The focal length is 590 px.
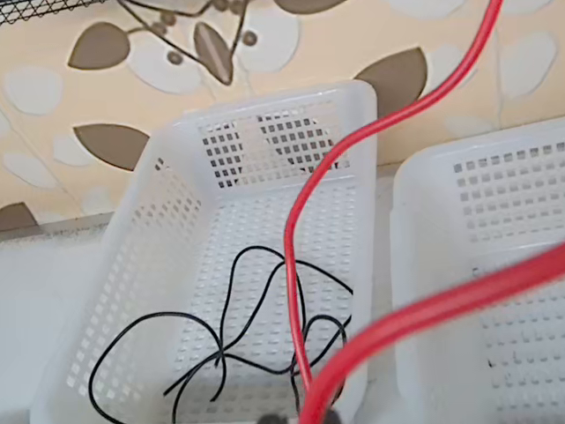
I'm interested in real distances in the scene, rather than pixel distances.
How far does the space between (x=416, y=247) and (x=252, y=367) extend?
192 millimetres

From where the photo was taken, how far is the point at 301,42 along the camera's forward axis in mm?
596

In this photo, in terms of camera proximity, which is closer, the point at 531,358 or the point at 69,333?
the point at 531,358

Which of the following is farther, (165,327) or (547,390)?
(165,327)

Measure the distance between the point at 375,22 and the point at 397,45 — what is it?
33 millimetres

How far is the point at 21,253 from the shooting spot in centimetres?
80.8

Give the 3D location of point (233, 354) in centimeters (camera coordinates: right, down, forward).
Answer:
(-4.4, 11.8, 57.4)

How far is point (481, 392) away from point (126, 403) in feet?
0.978

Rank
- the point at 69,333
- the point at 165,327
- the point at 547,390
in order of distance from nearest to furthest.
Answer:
the point at 547,390
the point at 69,333
the point at 165,327

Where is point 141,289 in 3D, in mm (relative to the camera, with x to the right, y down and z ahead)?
(-135, 66, 597)

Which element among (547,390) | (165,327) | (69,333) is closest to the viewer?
(547,390)

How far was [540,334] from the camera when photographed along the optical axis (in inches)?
19.00

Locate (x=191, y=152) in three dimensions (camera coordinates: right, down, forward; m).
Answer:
(-0.104, -0.068, 0.690)

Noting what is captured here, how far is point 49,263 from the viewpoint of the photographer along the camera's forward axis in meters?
0.774

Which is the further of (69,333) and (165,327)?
(165,327)

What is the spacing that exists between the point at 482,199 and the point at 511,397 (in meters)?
0.148

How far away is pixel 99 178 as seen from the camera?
0.780 m

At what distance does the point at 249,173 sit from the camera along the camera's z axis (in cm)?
70.0

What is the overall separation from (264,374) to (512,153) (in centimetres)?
27.7

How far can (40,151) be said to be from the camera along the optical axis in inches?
29.92

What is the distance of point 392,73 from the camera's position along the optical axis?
0.608 meters

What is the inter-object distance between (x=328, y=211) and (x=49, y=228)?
0.423m

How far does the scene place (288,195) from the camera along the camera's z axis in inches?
26.95
